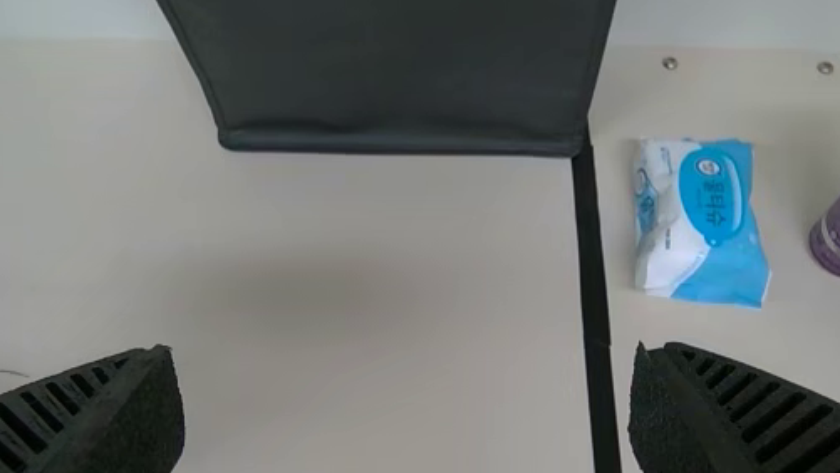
Input: What's the real length of the wipes pack at x=700, y=254, longest dimension?
Output: 118mm.
Input: Not the pixel distance, the real one: how far is the black strip at x=589, y=228 from the wipes pack at x=700, y=254?
Output: 95mm.
Input: What does the wipes pack at x=700, y=254 measure across?
Output: 82mm.
Input: how far away is the black strip at x=589, y=228 from the camera in this shot
Output: 515mm.
